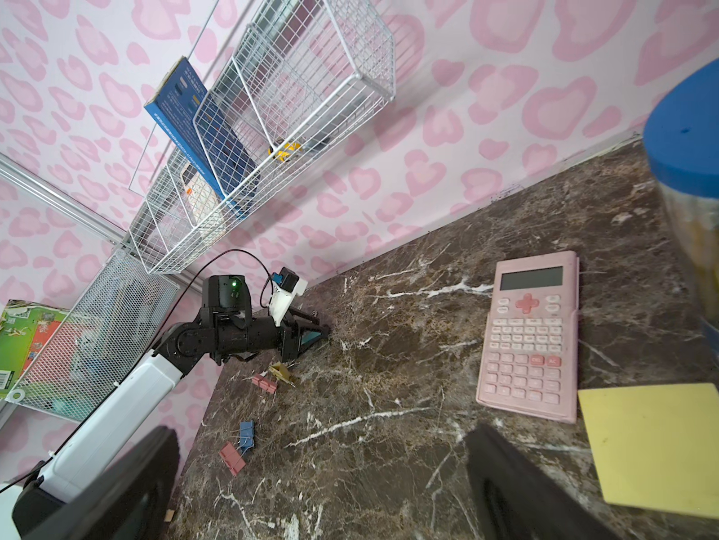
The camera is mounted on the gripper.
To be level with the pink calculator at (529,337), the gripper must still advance 7 in.
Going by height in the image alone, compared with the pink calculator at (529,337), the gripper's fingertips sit lower.
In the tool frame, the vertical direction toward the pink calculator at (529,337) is down.
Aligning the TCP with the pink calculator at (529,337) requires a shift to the right.
